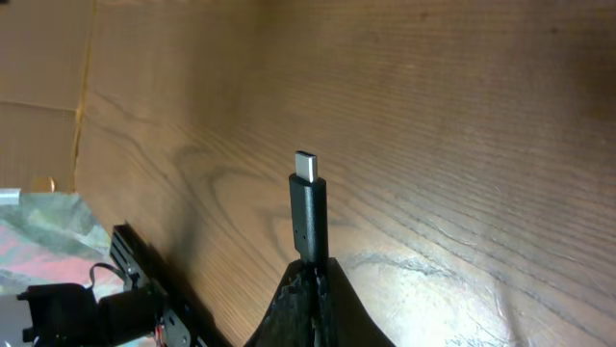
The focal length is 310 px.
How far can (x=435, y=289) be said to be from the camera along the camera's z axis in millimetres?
207

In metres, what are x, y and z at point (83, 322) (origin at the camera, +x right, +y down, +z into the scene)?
(-0.241, 0.163, 0.335)

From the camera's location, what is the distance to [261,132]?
1.063ft

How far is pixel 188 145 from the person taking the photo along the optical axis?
0.420m

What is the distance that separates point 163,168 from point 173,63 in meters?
0.155

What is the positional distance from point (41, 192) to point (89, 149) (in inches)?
7.61

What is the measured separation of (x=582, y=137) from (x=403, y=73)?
110 millimetres

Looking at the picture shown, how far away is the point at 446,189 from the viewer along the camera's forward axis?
0.203m

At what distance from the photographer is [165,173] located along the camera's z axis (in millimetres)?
465

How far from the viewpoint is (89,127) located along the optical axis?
719 millimetres

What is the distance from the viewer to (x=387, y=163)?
231mm

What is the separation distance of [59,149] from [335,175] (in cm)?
81.6

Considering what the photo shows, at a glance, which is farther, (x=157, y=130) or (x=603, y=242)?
(x=157, y=130)

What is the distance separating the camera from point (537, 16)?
17.2cm

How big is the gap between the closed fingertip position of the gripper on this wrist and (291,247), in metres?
0.203

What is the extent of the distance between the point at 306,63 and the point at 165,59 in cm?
29.1

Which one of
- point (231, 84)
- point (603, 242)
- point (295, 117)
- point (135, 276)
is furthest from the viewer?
point (135, 276)

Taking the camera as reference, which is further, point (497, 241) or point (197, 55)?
point (197, 55)

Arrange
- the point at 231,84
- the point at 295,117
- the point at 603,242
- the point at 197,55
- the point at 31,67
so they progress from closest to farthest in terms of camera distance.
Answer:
the point at 603,242 → the point at 295,117 → the point at 231,84 → the point at 197,55 → the point at 31,67

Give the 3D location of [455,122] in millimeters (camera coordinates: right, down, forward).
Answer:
(97, -31, 200)

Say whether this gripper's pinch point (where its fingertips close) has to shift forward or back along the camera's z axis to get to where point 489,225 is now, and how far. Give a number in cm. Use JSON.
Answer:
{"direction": "forward", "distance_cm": 9.2}

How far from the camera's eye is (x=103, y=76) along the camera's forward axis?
0.654 meters

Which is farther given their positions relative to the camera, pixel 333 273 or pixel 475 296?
pixel 475 296

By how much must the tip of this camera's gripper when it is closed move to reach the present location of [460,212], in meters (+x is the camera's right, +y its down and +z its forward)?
(0.099, -0.009, 0.103)

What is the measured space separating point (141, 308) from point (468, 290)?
0.380 metres

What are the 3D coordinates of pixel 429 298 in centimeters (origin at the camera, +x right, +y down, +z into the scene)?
(8.4, 8.5, 20.9)

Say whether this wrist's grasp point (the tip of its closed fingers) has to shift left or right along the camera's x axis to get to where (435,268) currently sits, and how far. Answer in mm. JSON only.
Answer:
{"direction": "right", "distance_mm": 87}
